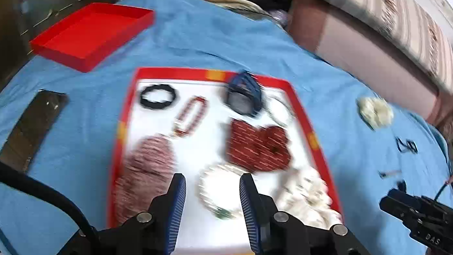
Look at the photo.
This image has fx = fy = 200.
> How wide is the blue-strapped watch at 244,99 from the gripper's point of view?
6 cm
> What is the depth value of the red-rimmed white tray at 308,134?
28 cm
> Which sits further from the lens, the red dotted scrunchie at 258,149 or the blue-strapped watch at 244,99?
The blue-strapped watch
